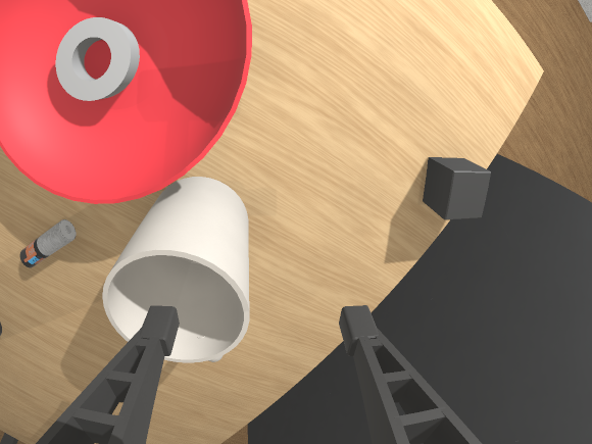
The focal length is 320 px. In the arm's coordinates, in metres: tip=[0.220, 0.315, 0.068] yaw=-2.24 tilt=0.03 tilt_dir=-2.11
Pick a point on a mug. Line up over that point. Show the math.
Mug: pixel (191, 287)
Where the gripper would land: (252, 176)
Error right in the picture ~ -0.050 m
Error up in the picture ~ -0.078 m
Picture right, in the arm's axes = (cos(yaw), sin(yaw)) = (cos(-2.24), sin(-2.24)) = (-0.620, -0.784)
Picture up, in the arm's axes = (-sin(yaw), cos(yaw)) = (0.784, -0.620)
Move = error right * picture right + error up * picture up = -0.050 * (-0.620, -0.784) + (-0.078) * (0.784, -0.620) = (-0.030, 0.088) m
Goal = tip + move = (0.220, 0.315) + (-0.030, 0.088) = (0.190, 0.403) m
Distance to move = sqrt((-0.030)**2 + 0.088**2) = 0.093 m
Already lined up (within 0.02 m)? 0.093 >= 0.02, so no
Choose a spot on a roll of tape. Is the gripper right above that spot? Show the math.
Roll of tape: pixel (77, 53)
Where the gripper would land: (252, 176)
Error right in the picture ~ -0.126 m
Error up in the picture ~ 0.107 m
Picture right, in the arm's axes = (cos(yaw), sin(yaw)) = (cos(-2.24), sin(-2.24)) = (-0.620, -0.784)
Picture up, in the arm's axes = (-sin(yaw), cos(yaw)) = (0.784, -0.620)
Move = error right * picture right + error up * picture up = -0.126 * (-0.620, -0.784) + 0.107 * (0.784, -0.620) = (0.162, 0.032) m
Goal = tip + move = (0.220, 0.315) + (0.162, 0.032) = (0.382, 0.347) m
Distance to move = sqrt(0.162**2 + 0.032**2) = 0.165 m
Lined up (within 0.02 m)? 0.165 >= 0.02, so no
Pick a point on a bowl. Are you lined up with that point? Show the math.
Bowl: pixel (132, 121)
Where the gripper would land: (252, 176)
Error right in the picture ~ -0.090 m
Error up in the picture ~ 0.048 m
Picture right, in the arm's axes = (cos(yaw), sin(yaw)) = (cos(-2.24), sin(-2.24)) = (-0.620, -0.784)
Picture up, in the arm's axes = (-sin(yaw), cos(yaw)) = (0.784, -0.620)
Move = error right * picture right + error up * picture up = -0.090 * (-0.620, -0.784) + 0.048 * (0.784, -0.620) = (0.093, 0.041) m
Goal = tip + move = (0.220, 0.315) + (0.093, 0.041) = (0.313, 0.356) m
Distance to move = sqrt(0.093**2 + 0.041**2) = 0.102 m
Lined up (within 0.02 m)? 0.102 >= 0.02, so no
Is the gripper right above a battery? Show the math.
Battery: pixel (48, 243)
Where the gripper would land: (252, 176)
Error right in the picture ~ -0.185 m
Error up in the picture ~ -0.046 m
Picture right, in the arm's axes = (cos(yaw), sin(yaw)) = (cos(-2.24), sin(-2.24)) = (-0.620, -0.784)
Picture up, in the arm's axes = (-sin(yaw), cos(yaw)) = (0.784, -0.620)
Move = error right * picture right + error up * picture up = -0.185 * (-0.620, -0.784) + (-0.046) * (0.784, -0.620) = (0.079, 0.174) m
Goal = tip + move = (0.220, 0.315) + (0.079, 0.174) = (0.299, 0.489) m
Distance to move = sqrt(0.079**2 + 0.174**2) = 0.191 m
Lined up (within 0.02 m)? 0.191 >= 0.02, so no
